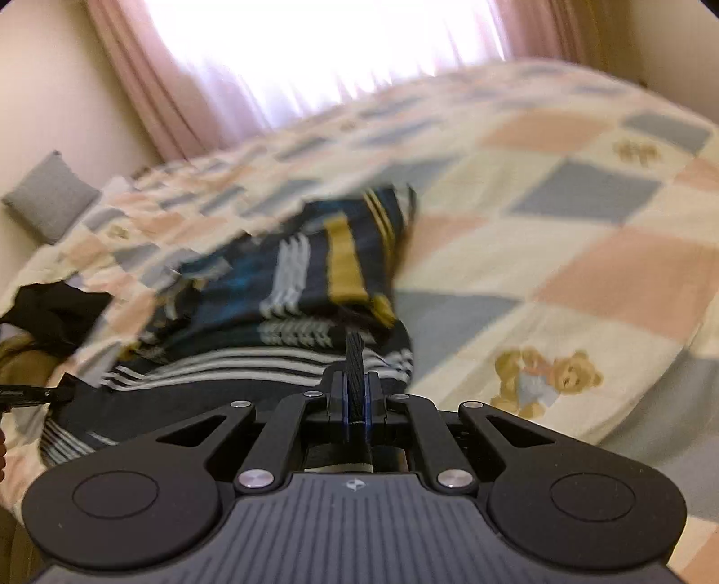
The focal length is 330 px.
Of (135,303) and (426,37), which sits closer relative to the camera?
(135,303)

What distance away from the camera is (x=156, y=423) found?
0.291 m

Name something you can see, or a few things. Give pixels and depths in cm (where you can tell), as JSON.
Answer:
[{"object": "shirt", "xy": [292, 279], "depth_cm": 36.2}, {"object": "grey pillow", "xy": [50, 198]}]

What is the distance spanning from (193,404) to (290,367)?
0.111 m

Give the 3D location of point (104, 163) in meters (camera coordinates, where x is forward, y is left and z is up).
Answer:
(1.385, 1.450, 0.820)

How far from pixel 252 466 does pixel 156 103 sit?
7.584 ft

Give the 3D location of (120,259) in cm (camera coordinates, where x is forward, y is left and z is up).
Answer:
(77.2, 67.2, 13.1)

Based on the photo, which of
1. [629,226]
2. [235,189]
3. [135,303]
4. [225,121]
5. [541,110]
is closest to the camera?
[629,226]

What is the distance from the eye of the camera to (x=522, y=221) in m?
0.313

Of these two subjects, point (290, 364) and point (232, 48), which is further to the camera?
point (232, 48)

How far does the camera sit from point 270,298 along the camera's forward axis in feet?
1.112

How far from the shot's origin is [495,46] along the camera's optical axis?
1.259 m

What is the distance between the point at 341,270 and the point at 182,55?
2013mm

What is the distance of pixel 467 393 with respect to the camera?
21.2 cm

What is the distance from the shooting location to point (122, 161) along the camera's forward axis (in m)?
1.518

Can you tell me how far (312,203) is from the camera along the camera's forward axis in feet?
1.607

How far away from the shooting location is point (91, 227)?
811mm

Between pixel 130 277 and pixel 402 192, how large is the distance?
686mm
